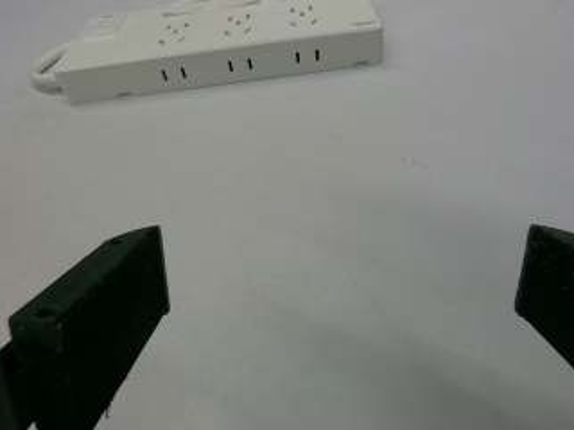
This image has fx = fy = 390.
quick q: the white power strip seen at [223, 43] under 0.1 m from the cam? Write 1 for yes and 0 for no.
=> 0
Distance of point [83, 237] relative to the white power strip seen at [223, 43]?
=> 0.145 m.
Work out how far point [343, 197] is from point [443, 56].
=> 0.142 m.
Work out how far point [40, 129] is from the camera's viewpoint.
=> 0.253 m.
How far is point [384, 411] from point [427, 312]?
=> 0.037 m.
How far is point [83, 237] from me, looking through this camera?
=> 0.184 m.
